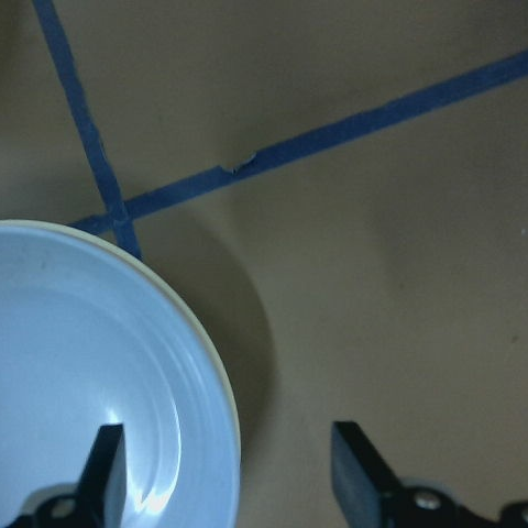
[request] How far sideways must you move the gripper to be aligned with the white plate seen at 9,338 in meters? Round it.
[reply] Estimate: 0.10m left.
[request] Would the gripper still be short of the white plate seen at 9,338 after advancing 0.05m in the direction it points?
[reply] yes
